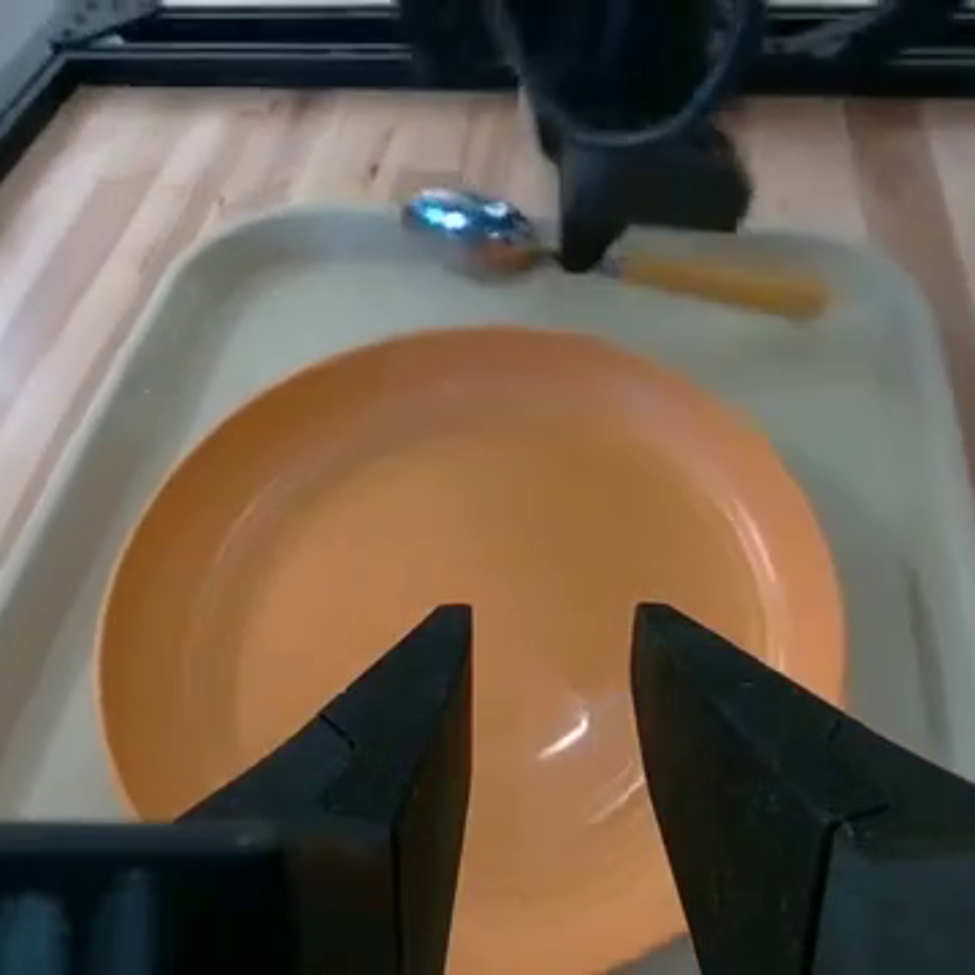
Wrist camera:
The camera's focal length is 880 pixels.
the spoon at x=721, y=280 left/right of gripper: right
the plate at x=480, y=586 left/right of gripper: left
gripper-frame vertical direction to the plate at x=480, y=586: down
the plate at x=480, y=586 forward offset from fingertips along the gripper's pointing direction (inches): 8
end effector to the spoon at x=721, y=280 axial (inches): 13
